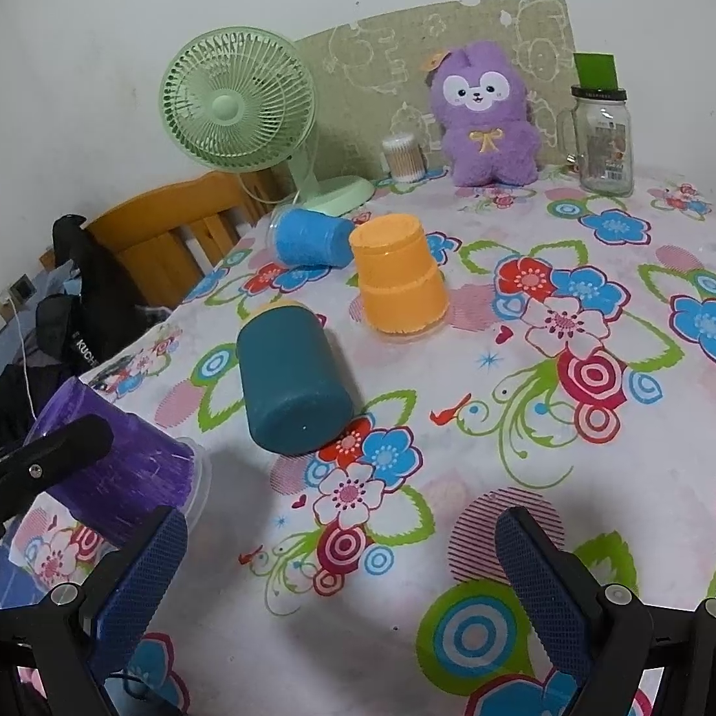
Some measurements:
Starting at the middle of the photo, does the path to the green fan head towards or away from the right border?
(A) towards
(B) away from
(B)
Numbering the items starting from the image's right edge, which gets number 1, the green fan or the orange cup at [398, 273]?
(A) the orange cup
(B) the green fan
(A)
Asked which side of the purple cup at [150, 469] the orange cup at [398, 273] is on, which answer would be a lie, left or right?
(A) left
(B) right
(A)
If a waterline drawn on the image rose steadily from its bottom edge, which of the purple cup at [150, 469] or the orange cup at [398, 273] would it reach last?
(A) the purple cup
(B) the orange cup
(B)
